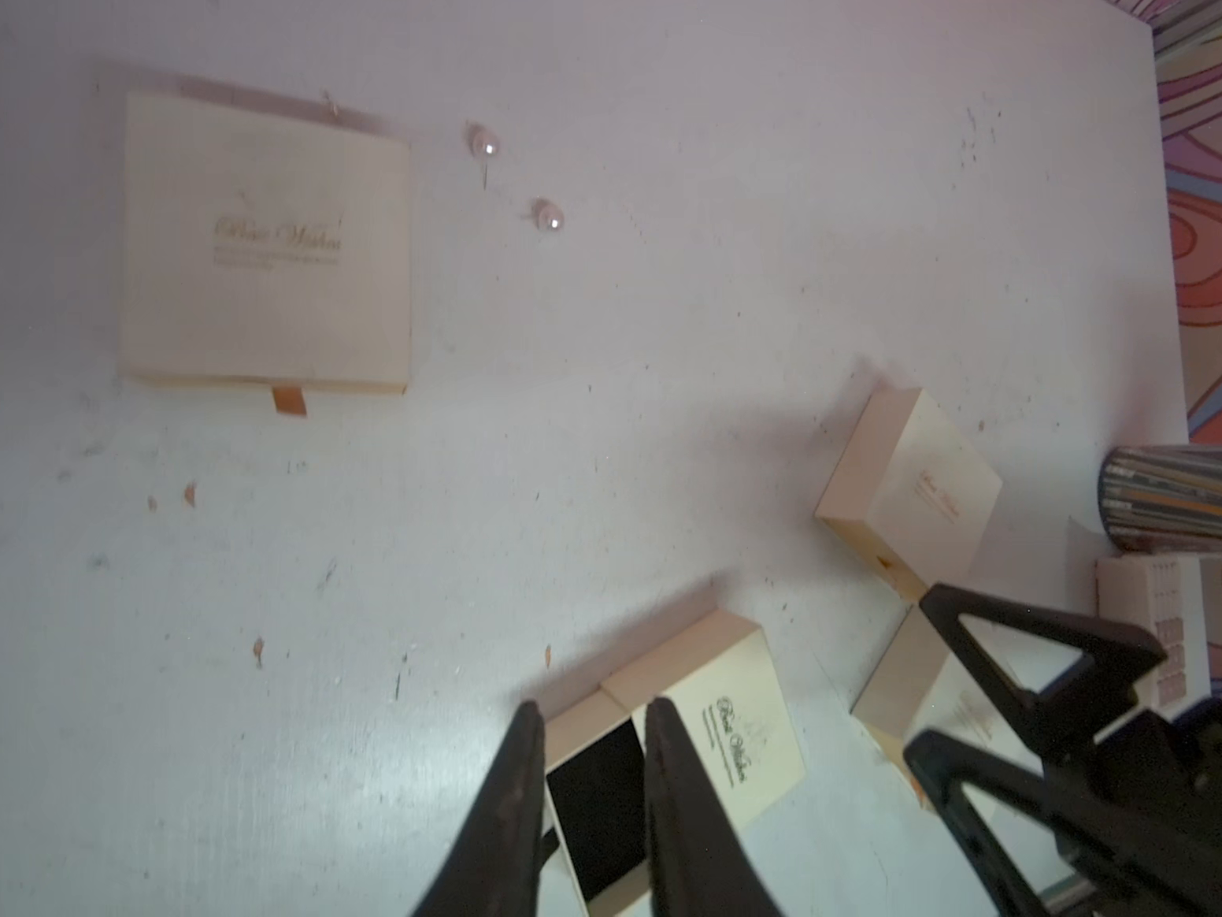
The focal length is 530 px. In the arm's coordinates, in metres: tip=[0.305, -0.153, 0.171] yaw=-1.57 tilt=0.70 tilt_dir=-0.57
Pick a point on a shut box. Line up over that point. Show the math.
Shut box: pixel (266, 233)
Spot straight below the gripper: (444, 591)
Offset right in the image ≈ -0.071 m
Offset up in the image ≈ 0.128 m
Image right, in the arm's axes = (cos(yaw), sin(yaw)) = (cos(-1.57), sin(-1.57)) = (0.001, -1.000)
Image up, in the arm's axes = (-sin(yaw), cos(yaw)) = (1.000, 0.001)
Move = offset right × image right + offset up × image up = -0.071 × (0.001, -1.000) + 0.128 × (1.000, 0.001) = (0.128, 0.071) m
Target = tip + move = (0.305, -0.153) + (0.128, 0.071) = (0.433, -0.082) m
Length of the move = √(0.128² + 0.071²) = 0.146 m
Lined up before moving (within 0.02 m)? 0.146 ≥ 0.02, so no
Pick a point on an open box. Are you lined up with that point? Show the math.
Open box: pixel (719, 710)
Spot straight below the gripper: (444, 591)
Offset right in the image ≈ 0.124 m
Offset up in the image ≈ -0.056 m
Image right, in the arm's axes = (cos(yaw), sin(yaw)) = (cos(-1.57), sin(-1.57)) = (0.001, -1.000)
Image up, in the arm's axes = (-sin(yaw), cos(yaw)) = (1.000, 0.001)
Move = offset right × image right + offset up × image up = 0.124 × (0.001, -1.000) + (-0.056) × (1.000, 0.001) = (-0.056, -0.124) m
Target = tip + move = (0.305, -0.153) + (-0.056, -0.124) = (0.249, -0.277) m
Length of the move = √((-0.056)² + (-0.124)²) = 0.136 m
Lined up (within 0.02 m)? 0.136 ≥ 0.02, so no
